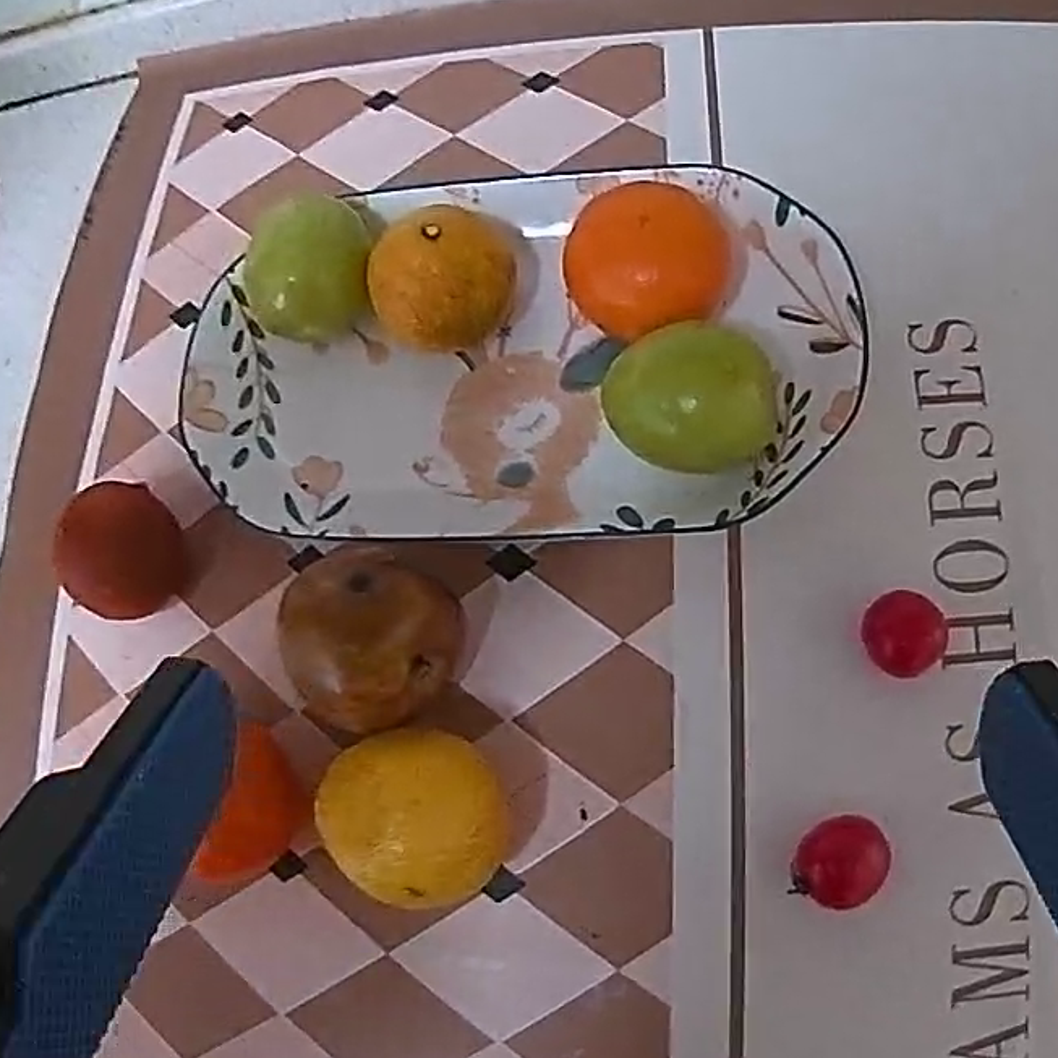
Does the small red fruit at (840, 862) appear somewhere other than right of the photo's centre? no
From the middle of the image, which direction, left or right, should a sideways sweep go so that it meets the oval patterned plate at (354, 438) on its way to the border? left
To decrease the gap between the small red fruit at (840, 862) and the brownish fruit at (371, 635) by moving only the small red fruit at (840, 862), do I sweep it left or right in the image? left
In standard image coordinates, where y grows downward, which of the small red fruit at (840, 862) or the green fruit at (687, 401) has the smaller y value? the green fruit
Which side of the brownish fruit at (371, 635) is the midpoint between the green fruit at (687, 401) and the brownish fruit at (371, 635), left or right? right
